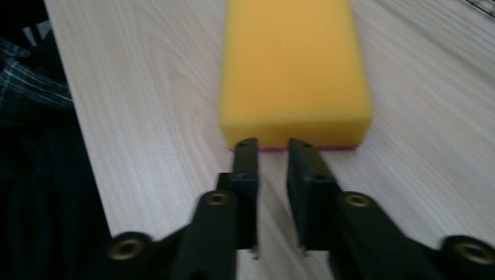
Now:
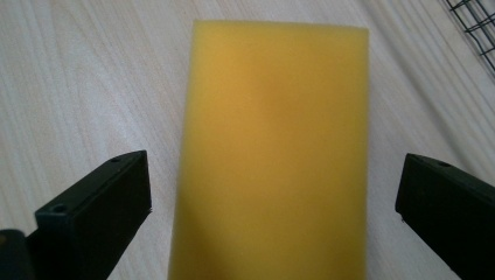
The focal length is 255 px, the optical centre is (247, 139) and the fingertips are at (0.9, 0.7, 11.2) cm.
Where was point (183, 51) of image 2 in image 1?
[220, 18]
